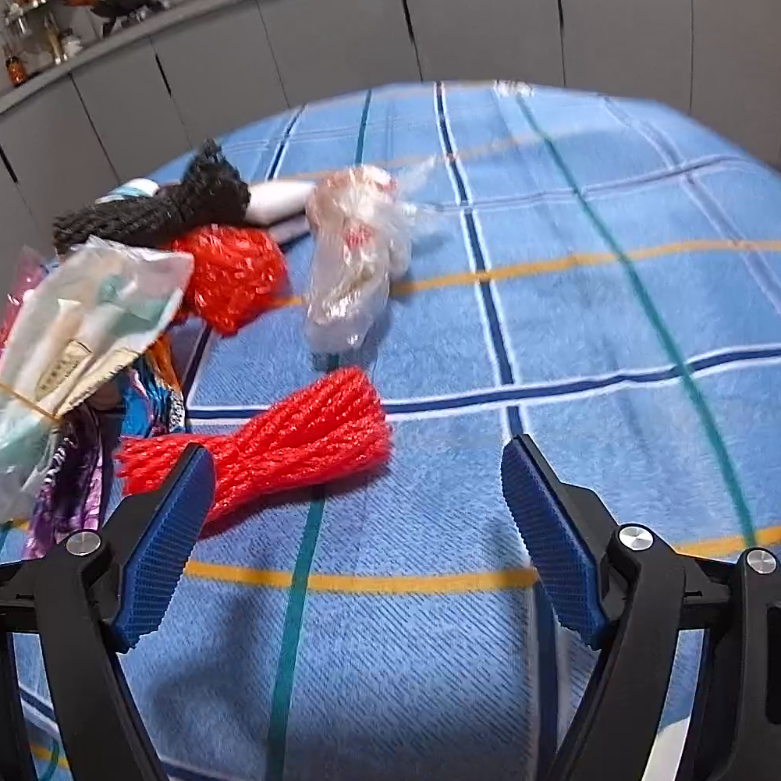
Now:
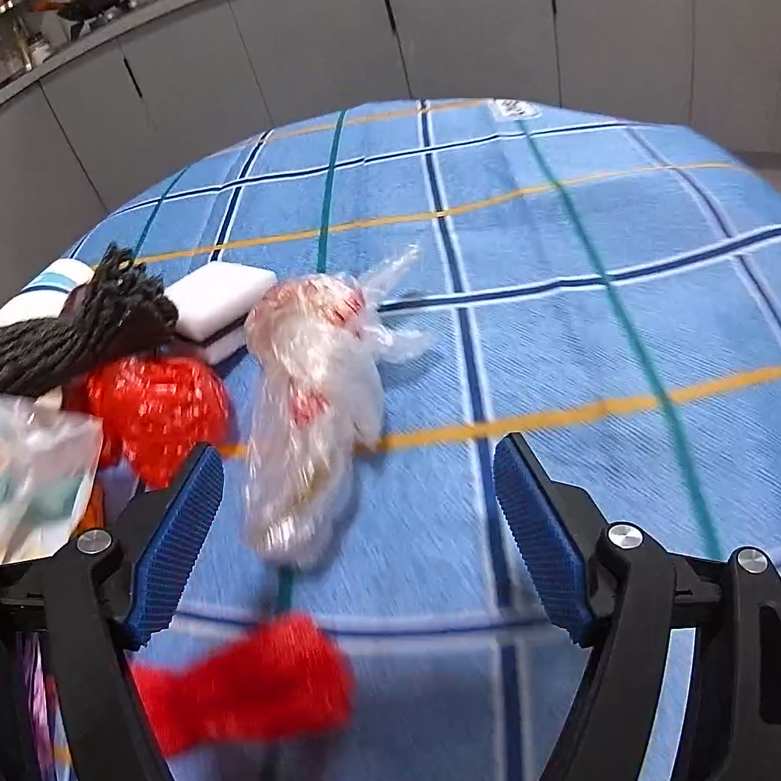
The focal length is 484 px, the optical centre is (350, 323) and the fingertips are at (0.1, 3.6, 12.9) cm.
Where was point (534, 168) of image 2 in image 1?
[526, 125]
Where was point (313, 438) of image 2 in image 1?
[361, 254]
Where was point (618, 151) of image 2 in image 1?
[595, 116]
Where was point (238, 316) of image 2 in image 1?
[295, 210]
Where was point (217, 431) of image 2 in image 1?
[278, 281]
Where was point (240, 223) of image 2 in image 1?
[286, 165]
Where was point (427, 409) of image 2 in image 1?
[442, 267]
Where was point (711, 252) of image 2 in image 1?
[662, 175]
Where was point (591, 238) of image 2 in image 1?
[569, 168]
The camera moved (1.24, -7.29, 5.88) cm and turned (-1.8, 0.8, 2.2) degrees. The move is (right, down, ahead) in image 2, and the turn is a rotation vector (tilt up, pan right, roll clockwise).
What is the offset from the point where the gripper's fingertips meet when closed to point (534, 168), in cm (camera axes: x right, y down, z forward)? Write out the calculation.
Match in image 1: (526, 125)
Lens distortion: too large to triangulate
Estimated depth ≈ 28.8 cm
Right of the camera ≈ 12.0 cm
Down from the camera ≈ -10.2 cm
Offset = (right, down, depth) − fingertips = (12.0, -10.2, 28.8) − (0.1, 3.6, 12.9) = (11.9, -13.8, 15.9) cm
Between the fingers? no
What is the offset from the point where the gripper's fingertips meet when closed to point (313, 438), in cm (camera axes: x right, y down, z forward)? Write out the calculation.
Match in image 1: (361, 254)
Lens distortion: small
Without the rotation = (361, 254) rotated by (1.8, -0.8, -2.2) degrees = (351, 238)
Shift in y = 238 − 438 = -200 px
Pixels from centre = 238 − 323 = -85 px
Depth = (focal length × move down − pixels from centre × move ahead) ÷ shift = (484 × (-7.29) − (-85) × 5.88) ÷ (-200) = (-3528.36 − (-499.8)) ÷ (-200) = -3028.56 ÷ (-200) = 15.1 cm
Right of the camera = (x − centre x) × depth ÷ focal length = (313 − 350) × 15.1 ÷ 484 = -1.2 cm
Down from the camera = (y − centre y) × depth ÷ focal length = (438 − 323) × 15.1 ÷ 484 = 3.6 cm
Offset = (right, down, depth) − fingertips = (-1.2, 3.6, 15.1) − (0.1, 3.6, 12.9) = (-1.3, 0.0, 2.2) cm
Between the fingers? no
